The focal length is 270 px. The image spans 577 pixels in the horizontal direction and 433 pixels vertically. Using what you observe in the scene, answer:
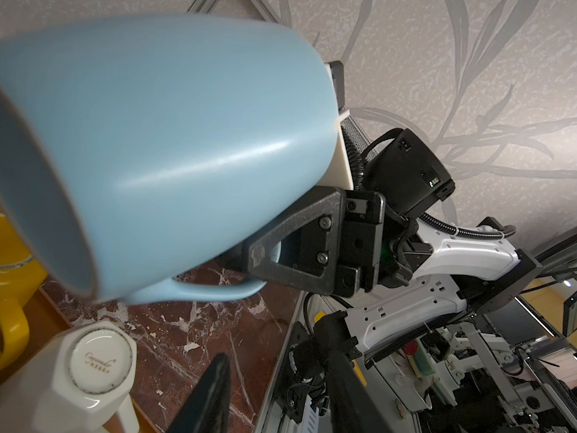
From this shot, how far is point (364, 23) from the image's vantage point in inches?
25.77

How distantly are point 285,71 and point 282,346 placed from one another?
56.7cm

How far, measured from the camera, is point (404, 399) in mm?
852

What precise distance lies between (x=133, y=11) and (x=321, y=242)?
0.73 metres

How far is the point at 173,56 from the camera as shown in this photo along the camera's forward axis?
0.06 m

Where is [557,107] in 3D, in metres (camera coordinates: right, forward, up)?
(0.601, 0.615, 0.228)

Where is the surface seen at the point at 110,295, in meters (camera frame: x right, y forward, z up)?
(-0.044, 0.064, -0.018)

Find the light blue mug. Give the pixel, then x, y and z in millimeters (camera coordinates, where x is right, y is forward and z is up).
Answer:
(168,143), at (-26, 56, 15)

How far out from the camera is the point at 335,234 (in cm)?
17.3

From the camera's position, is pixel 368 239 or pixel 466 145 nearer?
pixel 368 239

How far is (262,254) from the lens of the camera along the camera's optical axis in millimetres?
125

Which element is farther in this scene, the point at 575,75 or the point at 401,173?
the point at 575,75

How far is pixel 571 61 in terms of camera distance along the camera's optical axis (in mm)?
589

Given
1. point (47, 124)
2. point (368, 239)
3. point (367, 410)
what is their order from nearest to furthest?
point (47, 124), point (367, 410), point (368, 239)

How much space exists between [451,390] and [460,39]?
1.25 m

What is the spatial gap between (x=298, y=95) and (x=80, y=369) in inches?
9.21

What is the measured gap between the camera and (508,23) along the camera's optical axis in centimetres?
59.6

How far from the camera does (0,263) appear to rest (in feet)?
0.64
